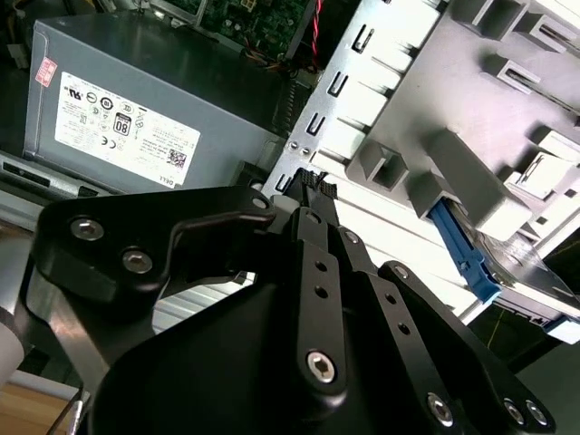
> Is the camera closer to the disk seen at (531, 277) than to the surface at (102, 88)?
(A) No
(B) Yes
A
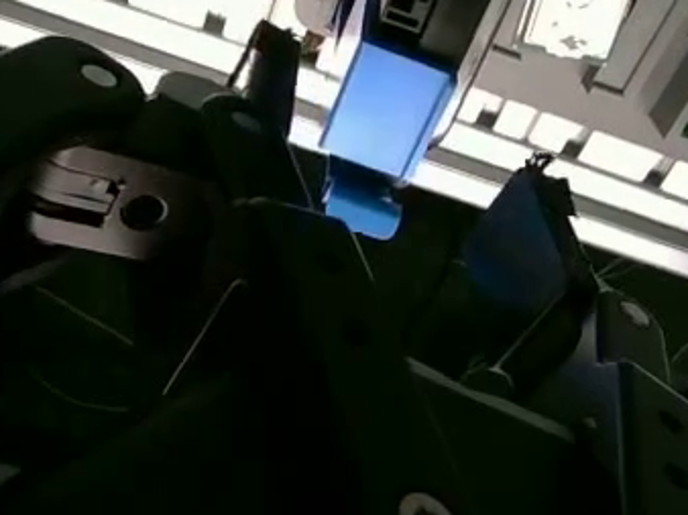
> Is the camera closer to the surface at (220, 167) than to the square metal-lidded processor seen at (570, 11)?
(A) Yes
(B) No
A
